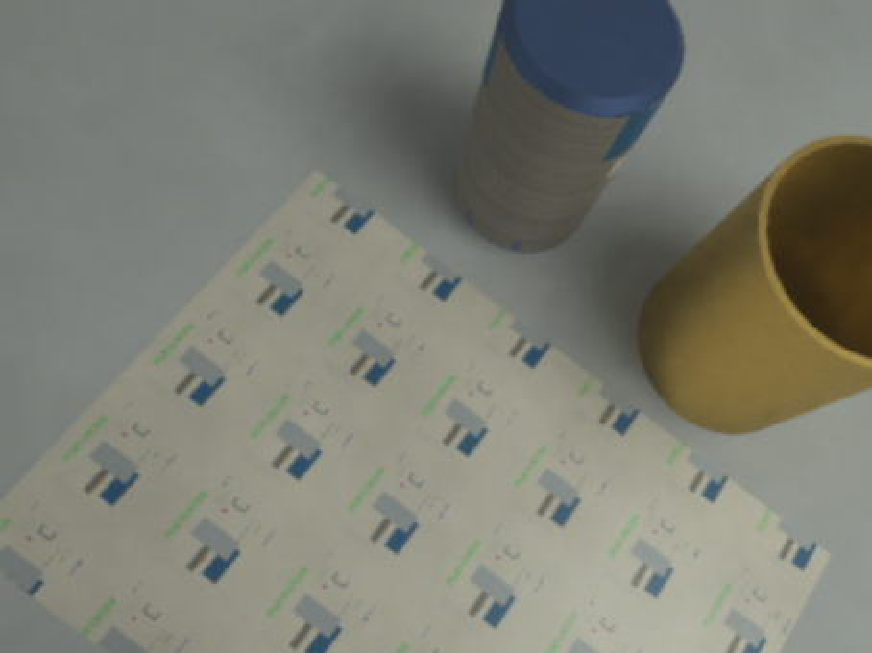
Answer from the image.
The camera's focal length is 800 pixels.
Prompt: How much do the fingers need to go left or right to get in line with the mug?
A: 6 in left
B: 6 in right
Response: B

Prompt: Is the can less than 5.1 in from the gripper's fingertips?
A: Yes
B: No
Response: B

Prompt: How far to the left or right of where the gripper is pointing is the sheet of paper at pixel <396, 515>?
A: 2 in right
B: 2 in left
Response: B

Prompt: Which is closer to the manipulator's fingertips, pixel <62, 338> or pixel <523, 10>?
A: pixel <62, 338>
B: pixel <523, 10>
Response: B

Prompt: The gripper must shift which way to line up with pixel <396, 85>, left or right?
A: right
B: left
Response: B

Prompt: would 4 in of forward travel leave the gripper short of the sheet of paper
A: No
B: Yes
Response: B

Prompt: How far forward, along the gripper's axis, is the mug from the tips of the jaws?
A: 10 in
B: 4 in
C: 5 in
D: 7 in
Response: A

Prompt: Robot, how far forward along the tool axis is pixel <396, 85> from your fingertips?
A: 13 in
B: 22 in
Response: A

